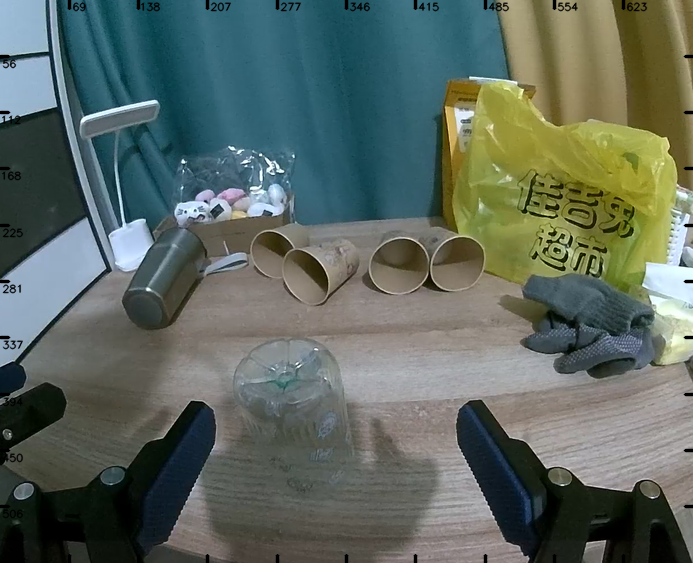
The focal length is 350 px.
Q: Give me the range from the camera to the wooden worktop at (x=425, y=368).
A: 12.2 inches
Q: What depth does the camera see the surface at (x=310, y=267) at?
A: 18.2 inches
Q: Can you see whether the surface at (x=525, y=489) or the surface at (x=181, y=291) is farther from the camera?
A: The surface at (x=181, y=291)
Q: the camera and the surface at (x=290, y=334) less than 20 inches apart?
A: Yes
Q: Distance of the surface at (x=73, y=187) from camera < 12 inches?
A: No
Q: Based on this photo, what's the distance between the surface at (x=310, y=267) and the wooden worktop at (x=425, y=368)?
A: 8.6 inches
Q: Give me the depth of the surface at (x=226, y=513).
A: 7.8 inches
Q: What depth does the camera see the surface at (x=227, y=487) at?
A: 8.5 inches
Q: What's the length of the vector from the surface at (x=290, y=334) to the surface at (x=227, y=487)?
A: 7.5 inches
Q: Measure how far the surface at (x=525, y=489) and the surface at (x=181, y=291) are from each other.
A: 18.2 inches
